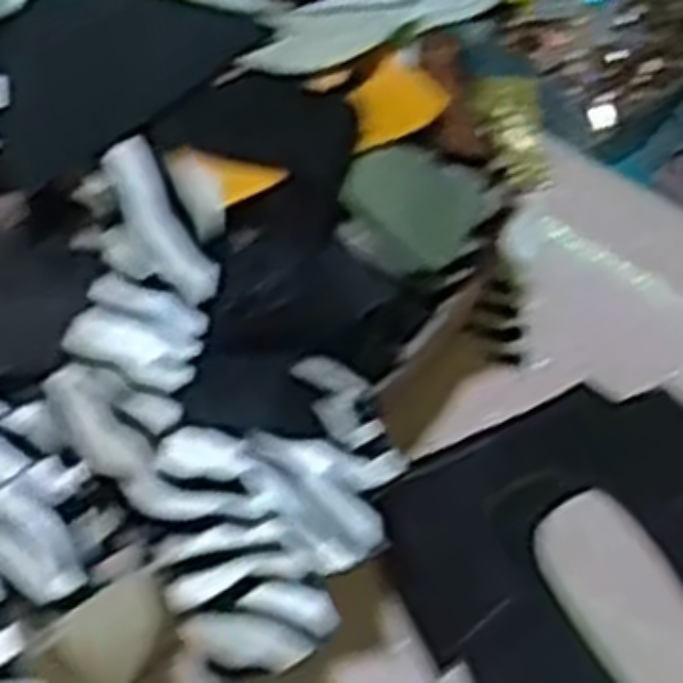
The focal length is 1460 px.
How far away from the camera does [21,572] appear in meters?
0.540

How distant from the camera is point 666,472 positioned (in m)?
0.730

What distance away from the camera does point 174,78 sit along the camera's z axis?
0.578 metres

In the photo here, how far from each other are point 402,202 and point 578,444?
191 mm

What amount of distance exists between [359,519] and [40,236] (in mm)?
166

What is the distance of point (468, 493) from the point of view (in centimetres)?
69.4

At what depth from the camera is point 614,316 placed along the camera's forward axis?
30.65 inches

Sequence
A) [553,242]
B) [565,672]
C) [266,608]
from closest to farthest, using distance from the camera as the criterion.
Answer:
1. [266,608]
2. [565,672]
3. [553,242]

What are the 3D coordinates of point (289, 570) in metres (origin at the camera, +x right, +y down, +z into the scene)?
(-0.019, 0.086, 0.547)

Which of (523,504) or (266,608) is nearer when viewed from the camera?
(266,608)

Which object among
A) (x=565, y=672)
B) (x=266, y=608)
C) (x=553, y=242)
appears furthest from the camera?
(x=553, y=242)

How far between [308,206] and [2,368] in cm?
12.9

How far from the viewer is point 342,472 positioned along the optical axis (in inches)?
22.10

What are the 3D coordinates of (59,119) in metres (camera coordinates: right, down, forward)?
(-0.107, -0.084, 0.556)

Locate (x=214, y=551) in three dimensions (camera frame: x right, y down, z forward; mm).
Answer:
(-48, 79, 549)

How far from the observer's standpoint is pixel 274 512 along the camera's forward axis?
21.68 inches

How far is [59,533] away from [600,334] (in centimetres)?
34.1

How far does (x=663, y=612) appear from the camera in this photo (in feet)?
2.242

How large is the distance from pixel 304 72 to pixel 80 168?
0.102 metres

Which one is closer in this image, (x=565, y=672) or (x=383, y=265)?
(x=383, y=265)

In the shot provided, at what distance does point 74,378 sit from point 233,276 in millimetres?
71

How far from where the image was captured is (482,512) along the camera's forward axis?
2.265 ft

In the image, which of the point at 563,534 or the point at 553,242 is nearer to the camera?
the point at 563,534
